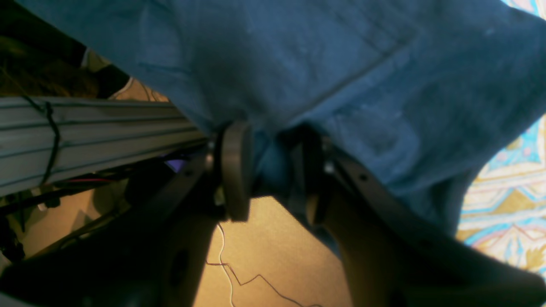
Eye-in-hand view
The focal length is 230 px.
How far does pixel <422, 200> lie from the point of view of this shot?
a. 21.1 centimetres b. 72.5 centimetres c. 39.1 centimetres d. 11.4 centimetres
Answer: d
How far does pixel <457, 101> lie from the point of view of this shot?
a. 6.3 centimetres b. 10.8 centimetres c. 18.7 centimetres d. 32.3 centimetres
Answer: b
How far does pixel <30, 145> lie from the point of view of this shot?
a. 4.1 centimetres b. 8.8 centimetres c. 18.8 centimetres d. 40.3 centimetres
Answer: c
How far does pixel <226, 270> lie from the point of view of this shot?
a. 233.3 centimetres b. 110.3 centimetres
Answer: b
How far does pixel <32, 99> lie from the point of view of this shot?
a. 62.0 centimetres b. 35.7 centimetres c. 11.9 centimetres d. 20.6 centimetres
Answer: d
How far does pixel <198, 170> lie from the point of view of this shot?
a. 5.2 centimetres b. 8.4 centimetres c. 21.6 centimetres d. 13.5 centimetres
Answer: b
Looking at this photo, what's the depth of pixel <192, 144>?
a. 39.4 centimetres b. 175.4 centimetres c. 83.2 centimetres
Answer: a
